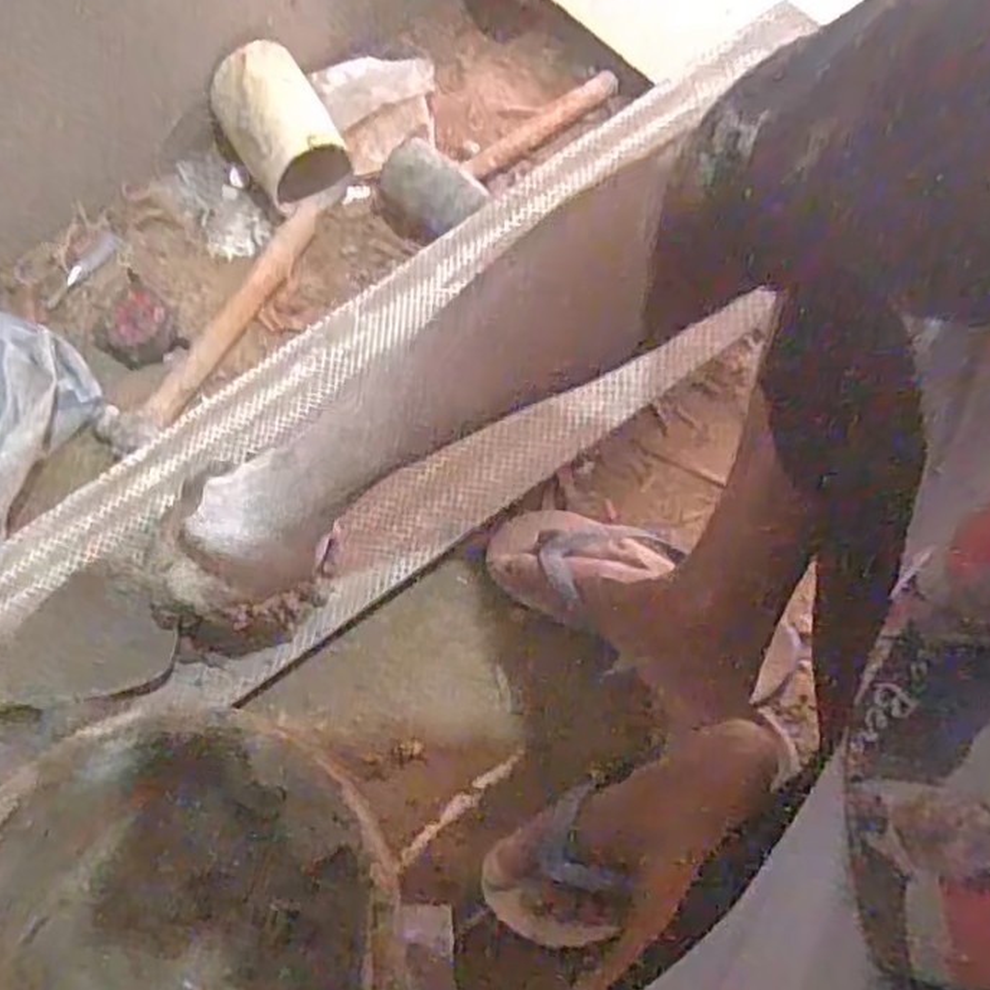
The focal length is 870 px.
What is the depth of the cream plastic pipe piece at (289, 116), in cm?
85.5
